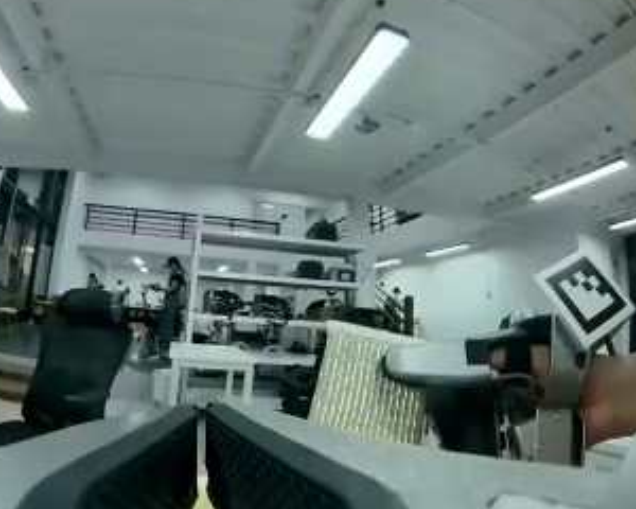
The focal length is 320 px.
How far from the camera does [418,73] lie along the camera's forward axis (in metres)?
2.72

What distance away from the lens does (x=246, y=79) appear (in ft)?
8.51

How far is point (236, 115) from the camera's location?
3120 millimetres

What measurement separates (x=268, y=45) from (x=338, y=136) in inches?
65.44

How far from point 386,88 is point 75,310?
10.239ft

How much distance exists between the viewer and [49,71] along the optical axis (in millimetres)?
1775

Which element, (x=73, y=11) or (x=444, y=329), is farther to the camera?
(x=444, y=329)

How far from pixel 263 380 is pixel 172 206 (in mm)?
3951

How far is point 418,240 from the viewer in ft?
22.11

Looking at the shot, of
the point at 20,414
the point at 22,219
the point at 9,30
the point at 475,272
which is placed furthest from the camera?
the point at 475,272

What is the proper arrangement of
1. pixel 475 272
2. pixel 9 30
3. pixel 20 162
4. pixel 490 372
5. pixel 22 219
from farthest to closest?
pixel 475 272 → pixel 22 219 → pixel 20 162 → pixel 9 30 → pixel 490 372

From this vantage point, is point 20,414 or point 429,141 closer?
point 20,414

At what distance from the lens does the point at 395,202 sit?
5152mm

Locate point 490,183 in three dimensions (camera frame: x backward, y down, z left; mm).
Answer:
(-5037, -1060, -2740)

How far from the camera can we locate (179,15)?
1.79 m

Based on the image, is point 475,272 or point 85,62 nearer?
point 85,62

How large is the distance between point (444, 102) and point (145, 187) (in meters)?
5.40

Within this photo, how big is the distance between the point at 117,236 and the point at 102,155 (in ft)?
8.16

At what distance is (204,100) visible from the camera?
9.209 feet

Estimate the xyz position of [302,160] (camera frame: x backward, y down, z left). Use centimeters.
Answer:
(-430.2, -127.5, 17.9)

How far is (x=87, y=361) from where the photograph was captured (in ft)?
4.13

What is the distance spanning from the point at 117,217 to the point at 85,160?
8.236 feet

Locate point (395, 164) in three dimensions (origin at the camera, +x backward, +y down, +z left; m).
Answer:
(-4.532, -1.228, -1.103)
